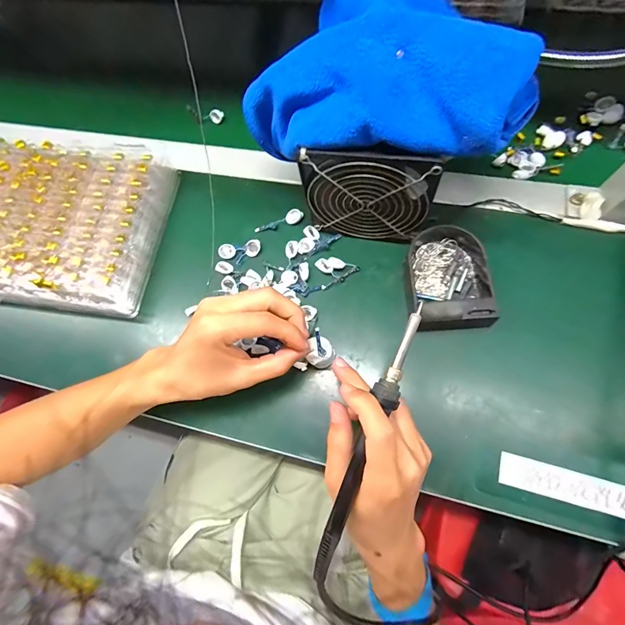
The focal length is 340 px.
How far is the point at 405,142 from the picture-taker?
250 millimetres

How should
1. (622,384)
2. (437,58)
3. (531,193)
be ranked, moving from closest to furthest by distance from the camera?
(437,58) < (622,384) < (531,193)

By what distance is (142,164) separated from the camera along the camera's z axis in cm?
38.9

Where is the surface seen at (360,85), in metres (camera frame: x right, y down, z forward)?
(0.033, -0.158, 0.234)

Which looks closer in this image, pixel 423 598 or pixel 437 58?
pixel 437 58

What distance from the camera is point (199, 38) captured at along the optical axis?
0.622m

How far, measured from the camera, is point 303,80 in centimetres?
25.8

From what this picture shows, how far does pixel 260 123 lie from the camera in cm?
30.7

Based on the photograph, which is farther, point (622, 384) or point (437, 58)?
point (622, 384)

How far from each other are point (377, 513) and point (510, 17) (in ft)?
2.006

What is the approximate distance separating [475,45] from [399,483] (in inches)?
11.31

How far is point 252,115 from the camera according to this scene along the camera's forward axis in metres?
0.301

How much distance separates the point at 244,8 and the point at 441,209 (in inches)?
23.11

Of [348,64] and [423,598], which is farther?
[423,598]

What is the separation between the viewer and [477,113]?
0.739 ft

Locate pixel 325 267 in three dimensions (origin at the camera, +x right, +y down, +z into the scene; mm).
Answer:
(14, -48, 365)

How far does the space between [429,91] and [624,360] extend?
0.966 feet

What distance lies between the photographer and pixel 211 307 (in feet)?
0.852

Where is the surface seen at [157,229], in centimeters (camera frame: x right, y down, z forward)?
(-17.9, -9.6, 38.9)

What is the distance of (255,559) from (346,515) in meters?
0.256

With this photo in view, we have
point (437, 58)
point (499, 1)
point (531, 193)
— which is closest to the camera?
point (437, 58)

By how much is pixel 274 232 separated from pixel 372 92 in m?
0.187

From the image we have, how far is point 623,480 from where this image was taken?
11.38 inches
